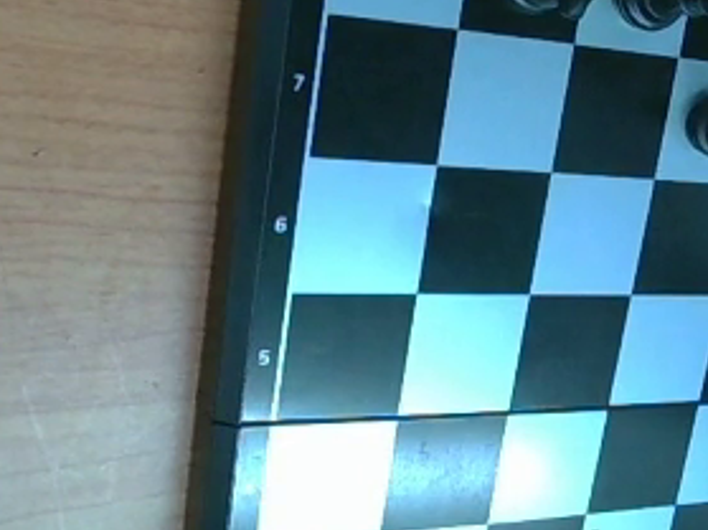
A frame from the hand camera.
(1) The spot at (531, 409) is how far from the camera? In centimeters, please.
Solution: about 26.3cm
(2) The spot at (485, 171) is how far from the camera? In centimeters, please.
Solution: about 23.6cm
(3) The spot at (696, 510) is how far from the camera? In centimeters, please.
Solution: about 29.7cm
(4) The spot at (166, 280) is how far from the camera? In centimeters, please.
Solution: about 23.3cm
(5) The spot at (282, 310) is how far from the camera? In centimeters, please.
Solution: about 22.8cm
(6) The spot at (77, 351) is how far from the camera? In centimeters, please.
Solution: about 23.0cm
